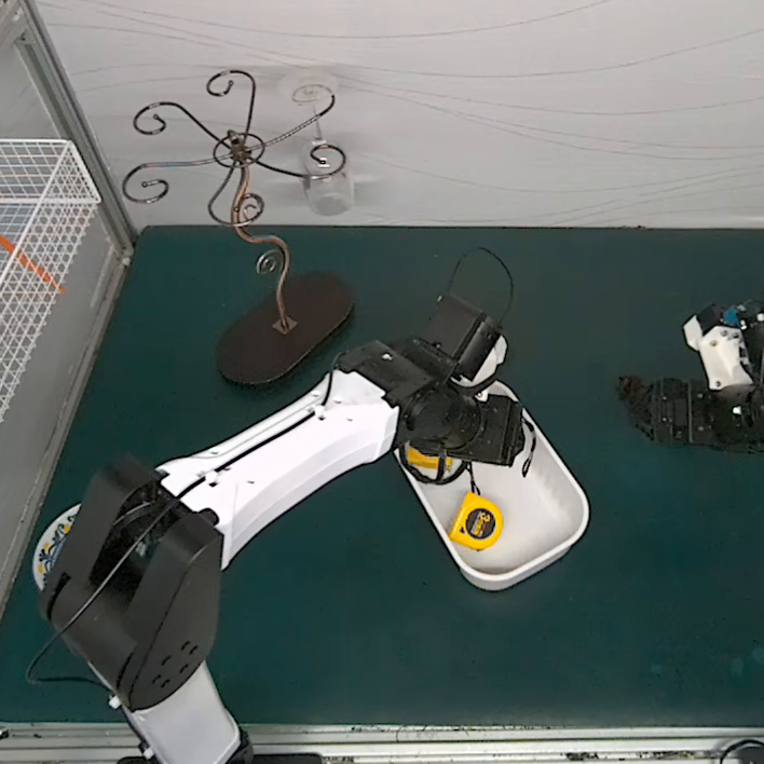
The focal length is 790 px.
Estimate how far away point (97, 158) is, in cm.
112.2
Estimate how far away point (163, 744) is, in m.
0.557
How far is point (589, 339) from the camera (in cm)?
83.8
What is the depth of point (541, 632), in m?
0.861
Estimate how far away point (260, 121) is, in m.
0.906
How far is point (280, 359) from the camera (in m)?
1.067
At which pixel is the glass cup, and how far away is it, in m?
(328, 188), 1.027 m
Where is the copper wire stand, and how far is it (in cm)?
(313, 309), 108.8 cm
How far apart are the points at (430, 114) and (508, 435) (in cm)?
53.9
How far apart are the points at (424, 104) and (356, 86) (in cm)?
9.6
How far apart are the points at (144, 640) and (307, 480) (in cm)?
14.0
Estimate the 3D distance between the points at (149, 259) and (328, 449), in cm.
80.1
